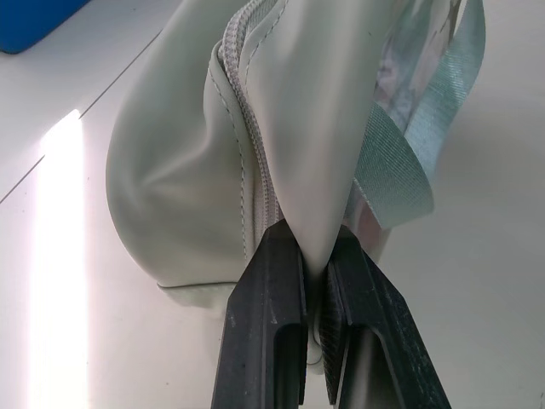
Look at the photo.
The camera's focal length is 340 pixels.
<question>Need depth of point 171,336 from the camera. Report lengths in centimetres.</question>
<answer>approx. 20 cm</answer>
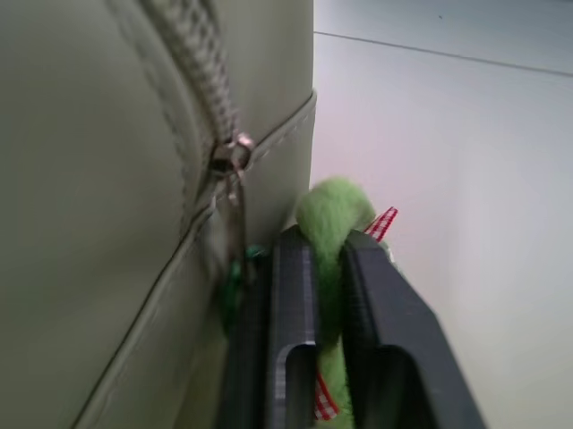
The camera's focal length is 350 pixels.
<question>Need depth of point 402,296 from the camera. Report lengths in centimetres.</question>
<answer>approx. 6 cm</answer>
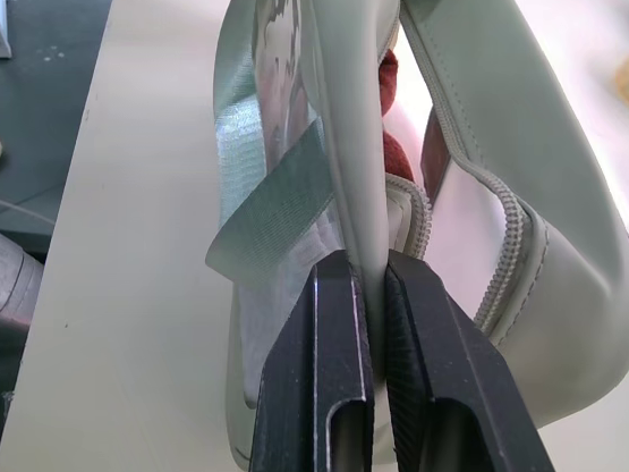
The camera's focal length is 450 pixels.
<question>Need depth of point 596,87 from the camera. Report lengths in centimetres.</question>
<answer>approx. 44 cm</answer>
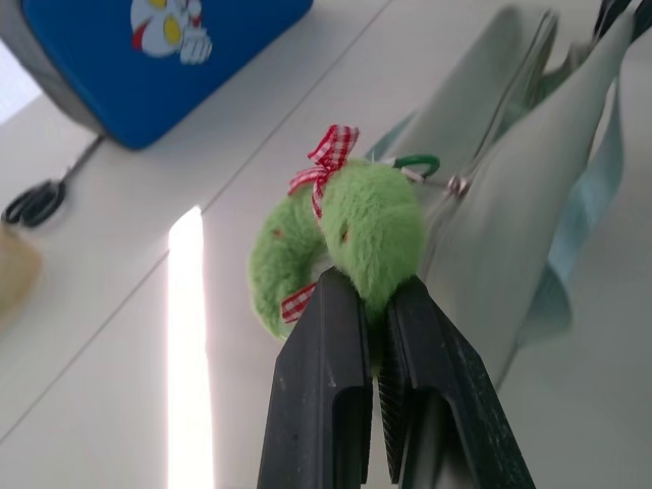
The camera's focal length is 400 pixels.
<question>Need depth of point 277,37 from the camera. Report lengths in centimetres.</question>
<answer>approx. 53 cm</answer>
